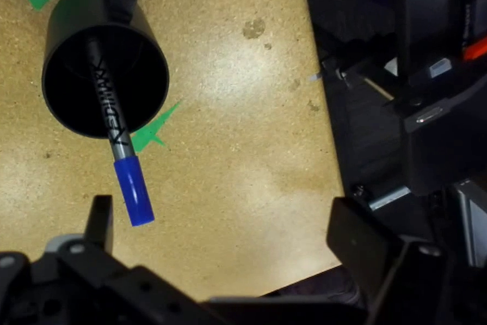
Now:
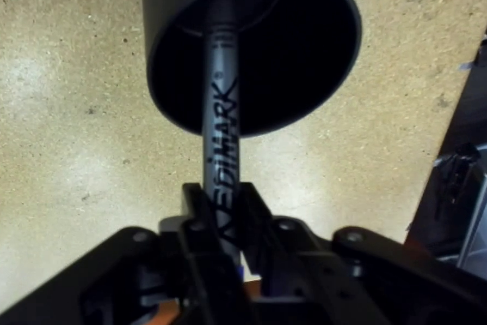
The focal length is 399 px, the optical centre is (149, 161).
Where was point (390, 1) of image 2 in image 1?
[237, 40]
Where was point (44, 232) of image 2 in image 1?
hidden
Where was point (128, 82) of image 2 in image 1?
hidden
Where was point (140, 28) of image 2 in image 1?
hidden
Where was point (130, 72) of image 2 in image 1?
hidden
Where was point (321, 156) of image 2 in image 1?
[241, 167]
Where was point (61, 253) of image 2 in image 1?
hidden
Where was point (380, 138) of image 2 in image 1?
[281, 144]
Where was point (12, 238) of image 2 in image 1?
hidden
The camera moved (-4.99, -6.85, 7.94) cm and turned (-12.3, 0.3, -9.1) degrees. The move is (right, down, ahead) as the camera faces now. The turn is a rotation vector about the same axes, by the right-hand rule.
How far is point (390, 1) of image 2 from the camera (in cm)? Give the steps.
In image 1: (237, 40)
Lens distortion: small
Corrected for the turn = (237, 40) rotated by (12.3, -0.3, 9.1) degrees = (270, -44)
Shift in x = 270 - 390 = -120 px
Pixels from centre = 270 - 149 = 121 px
Depth = (focal length * move right - pixels from centre * move ahead) / shift = (399 * (-4.99) - 121 * 7.94) / (-120) = (-1991.01 - 960.74) / (-120) = -2951.75 / (-120) = 24.6 cm
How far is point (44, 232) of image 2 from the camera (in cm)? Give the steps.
In image 1: hidden, so can't triangulate
Depth ≈ 45.9 cm
